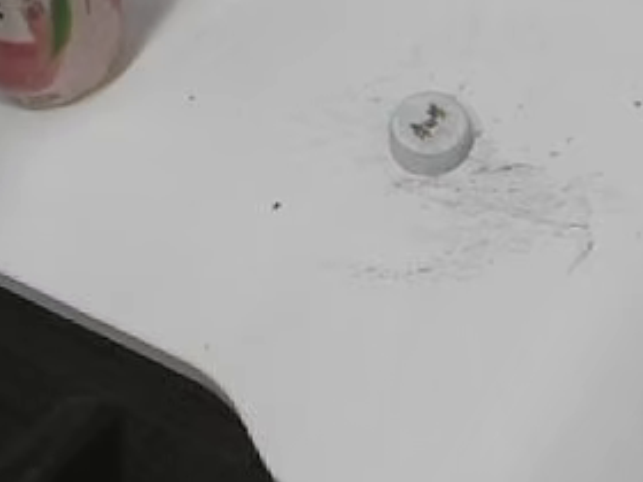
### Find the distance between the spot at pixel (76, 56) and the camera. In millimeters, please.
420

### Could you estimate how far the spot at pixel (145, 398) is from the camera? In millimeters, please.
1232

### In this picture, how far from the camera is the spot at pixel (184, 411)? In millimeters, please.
1217

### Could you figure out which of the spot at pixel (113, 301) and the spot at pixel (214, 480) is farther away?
spot at pixel (214, 480)

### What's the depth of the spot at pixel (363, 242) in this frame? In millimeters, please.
392

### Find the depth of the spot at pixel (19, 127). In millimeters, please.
437

